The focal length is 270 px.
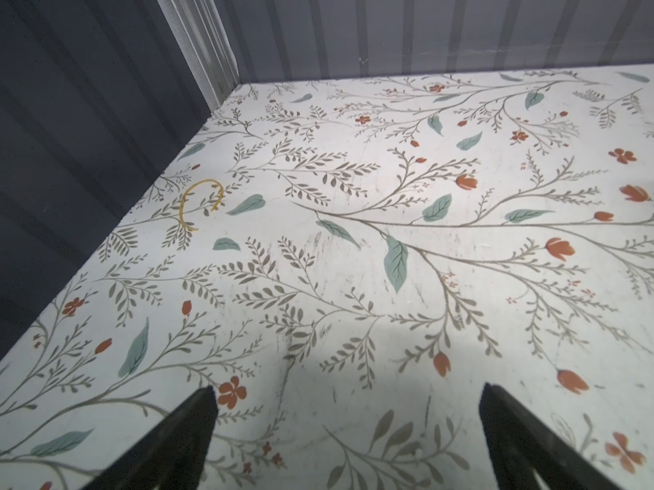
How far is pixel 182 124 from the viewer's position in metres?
0.38

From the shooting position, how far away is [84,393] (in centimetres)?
16.2

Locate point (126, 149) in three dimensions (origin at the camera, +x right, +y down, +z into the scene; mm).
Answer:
(-214, -96, 313)

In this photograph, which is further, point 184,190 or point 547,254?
point 184,190

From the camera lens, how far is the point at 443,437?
4.58 inches

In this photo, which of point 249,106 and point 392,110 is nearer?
point 392,110

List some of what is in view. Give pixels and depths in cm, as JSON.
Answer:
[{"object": "table", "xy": [379, 191], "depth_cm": 21.5}]

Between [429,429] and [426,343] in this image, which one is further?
[426,343]

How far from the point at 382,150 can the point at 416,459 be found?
8.28 inches

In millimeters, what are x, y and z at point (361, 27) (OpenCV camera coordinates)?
(45, -253, 341)

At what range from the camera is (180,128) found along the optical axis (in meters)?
0.38

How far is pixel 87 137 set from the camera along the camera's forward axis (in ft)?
0.91

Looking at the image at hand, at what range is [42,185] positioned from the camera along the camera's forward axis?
0.813 feet

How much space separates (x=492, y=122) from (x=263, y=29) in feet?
1.03

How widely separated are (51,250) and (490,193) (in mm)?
364

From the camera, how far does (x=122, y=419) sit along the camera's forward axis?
14.9 cm

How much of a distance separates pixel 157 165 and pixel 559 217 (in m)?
0.41

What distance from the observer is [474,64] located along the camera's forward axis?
0.34 meters
